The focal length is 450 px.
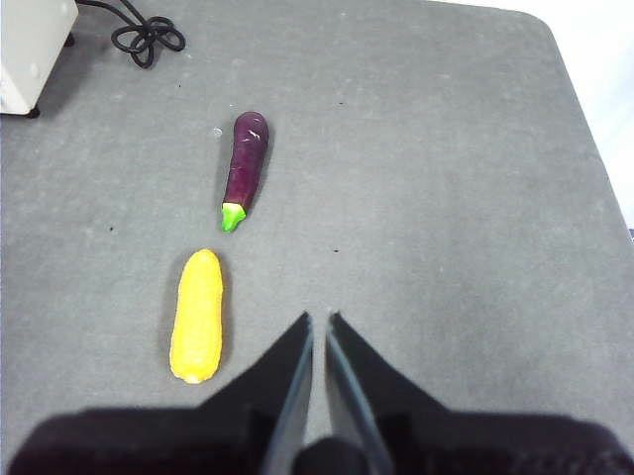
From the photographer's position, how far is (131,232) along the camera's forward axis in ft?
1.592

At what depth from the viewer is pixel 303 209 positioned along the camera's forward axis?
20.98 inches

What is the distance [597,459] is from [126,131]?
0.596m

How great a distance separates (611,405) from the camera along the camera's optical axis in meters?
0.456

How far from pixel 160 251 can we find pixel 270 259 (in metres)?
0.117

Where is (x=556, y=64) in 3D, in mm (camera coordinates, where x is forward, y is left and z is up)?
(746, -385, 285)

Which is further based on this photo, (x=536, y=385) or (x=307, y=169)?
(x=307, y=169)

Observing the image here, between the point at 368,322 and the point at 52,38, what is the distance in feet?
1.680

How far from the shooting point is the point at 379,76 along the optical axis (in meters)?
0.674

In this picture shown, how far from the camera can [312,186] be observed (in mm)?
552

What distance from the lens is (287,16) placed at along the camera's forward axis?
72.0 centimetres

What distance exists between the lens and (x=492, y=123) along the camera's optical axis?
2.140 feet

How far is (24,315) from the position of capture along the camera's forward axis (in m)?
0.424

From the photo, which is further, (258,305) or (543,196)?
(543,196)

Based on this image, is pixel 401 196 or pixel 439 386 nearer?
pixel 439 386

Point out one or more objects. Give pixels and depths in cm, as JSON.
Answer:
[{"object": "corn", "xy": [196, 315], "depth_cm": 40.5}]

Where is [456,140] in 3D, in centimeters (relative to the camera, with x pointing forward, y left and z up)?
(62.5, -18.3, 13.4)

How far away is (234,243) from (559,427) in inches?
18.05
